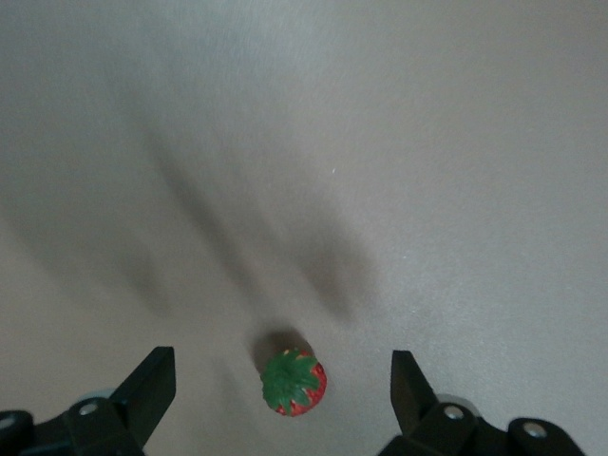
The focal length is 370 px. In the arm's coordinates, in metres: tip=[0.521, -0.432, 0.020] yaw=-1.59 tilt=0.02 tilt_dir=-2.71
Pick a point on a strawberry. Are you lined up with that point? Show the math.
Strawberry: pixel (294, 379)
Going straight down, the gripper lands at: (285, 355)
Gap right in the image ≈ 0.005 m
Gap up in the image ≈ -0.009 m
Image right, in the arm's axes = (cos(yaw), sin(yaw)) = (cos(-1.59), sin(-1.59)) = (-0.019, -1.000)
Image up, in the arm's axes = (-sin(yaw), cos(yaw)) = (1.000, -0.019)
Move = gap right × image right + gap up × image up = 0.005 × (-0.019, -1.000) + (-0.009) × (1.000, -0.019) = (-0.009, -0.005) m
New position = tip + move = (0.521, -0.432) + (-0.009, -0.005) = (0.512, -0.437) m
Length of the move = √((-0.009)² + (-0.005)²) = 0.010 m
Lined up (within 0.02 m)? 0.010 < 0.02, so yes
